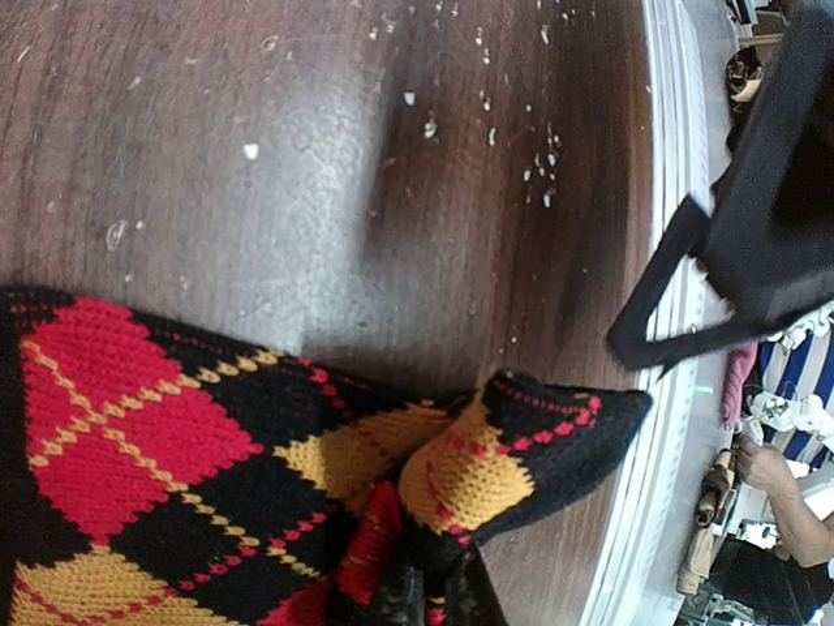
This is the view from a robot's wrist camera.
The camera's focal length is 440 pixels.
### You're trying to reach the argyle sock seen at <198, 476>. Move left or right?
left

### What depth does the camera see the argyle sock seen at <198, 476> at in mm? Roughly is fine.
approx. 63 mm

